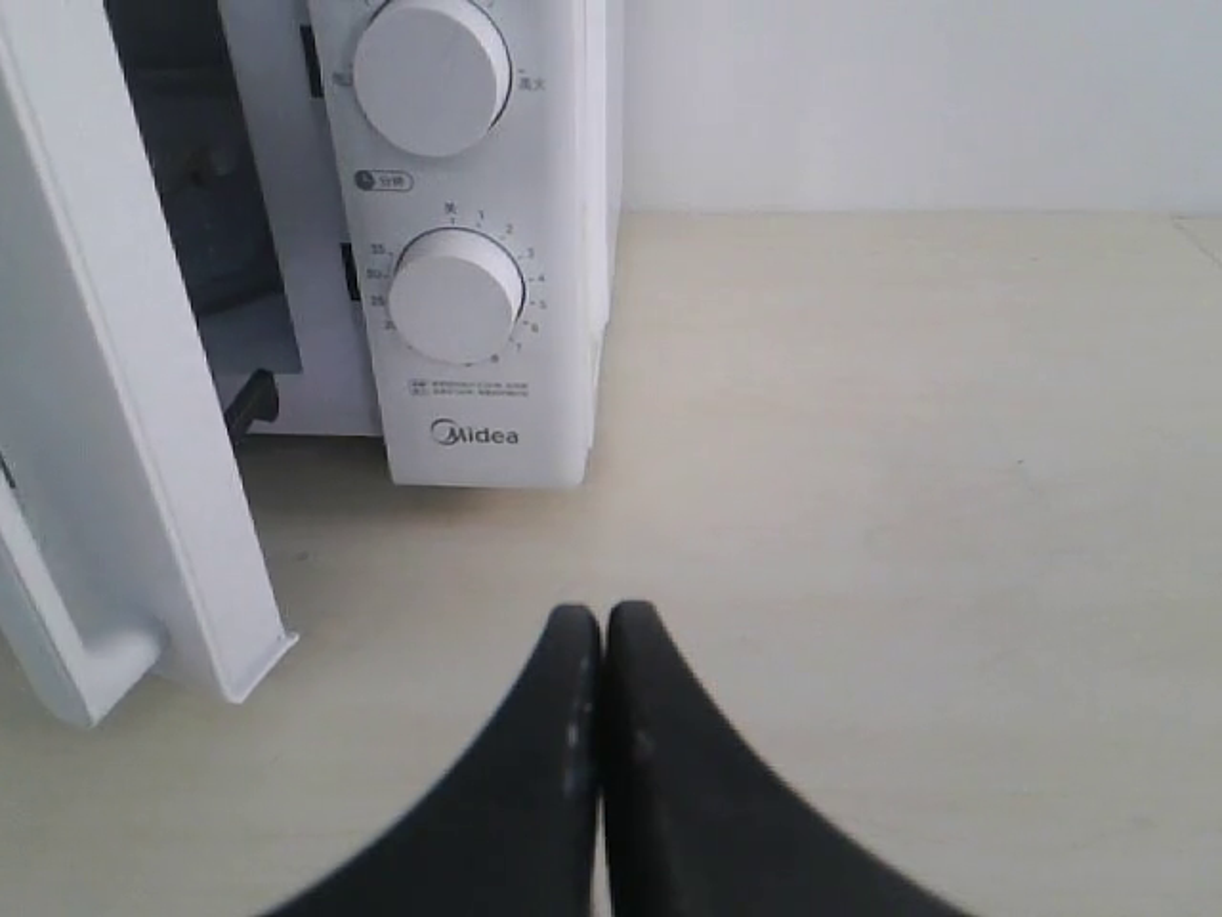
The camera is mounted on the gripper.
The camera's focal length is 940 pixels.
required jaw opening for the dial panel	4.4 cm
